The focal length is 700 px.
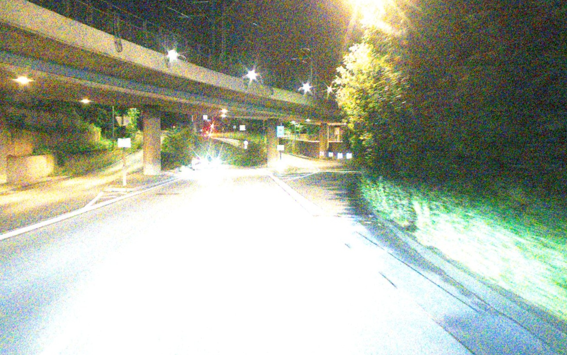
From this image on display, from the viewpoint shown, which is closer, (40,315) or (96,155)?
(40,315)

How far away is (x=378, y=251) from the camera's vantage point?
1221 centimetres

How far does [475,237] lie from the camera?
9.70 meters

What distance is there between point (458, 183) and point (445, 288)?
19.8 feet

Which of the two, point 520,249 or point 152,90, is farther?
point 152,90

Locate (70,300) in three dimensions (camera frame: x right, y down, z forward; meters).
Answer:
(-2.37, 1.30, 7.83)

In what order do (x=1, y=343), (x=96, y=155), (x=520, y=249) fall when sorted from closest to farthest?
(x=1, y=343) < (x=520, y=249) < (x=96, y=155)

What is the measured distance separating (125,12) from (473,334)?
102 feet

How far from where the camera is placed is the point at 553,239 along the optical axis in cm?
773

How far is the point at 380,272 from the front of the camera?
9.99 m

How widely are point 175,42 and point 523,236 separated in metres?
35.9

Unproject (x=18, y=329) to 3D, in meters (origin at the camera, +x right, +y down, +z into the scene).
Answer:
(-2.41, 1.32, 6.42)

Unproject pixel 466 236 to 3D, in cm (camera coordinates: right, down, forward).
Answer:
(261, 79, 1010)

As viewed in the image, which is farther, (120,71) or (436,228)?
(120,71)

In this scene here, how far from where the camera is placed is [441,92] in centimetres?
1208

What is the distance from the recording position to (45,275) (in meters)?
9.44

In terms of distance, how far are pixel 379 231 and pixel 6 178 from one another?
103 ft

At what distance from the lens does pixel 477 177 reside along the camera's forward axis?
478 inches

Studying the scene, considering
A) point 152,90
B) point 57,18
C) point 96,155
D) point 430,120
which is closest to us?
point 430,120

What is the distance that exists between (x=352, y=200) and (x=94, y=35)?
13.4 meters

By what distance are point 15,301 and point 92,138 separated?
235 ft

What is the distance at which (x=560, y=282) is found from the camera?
6.85 metres

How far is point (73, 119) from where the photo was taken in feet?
241
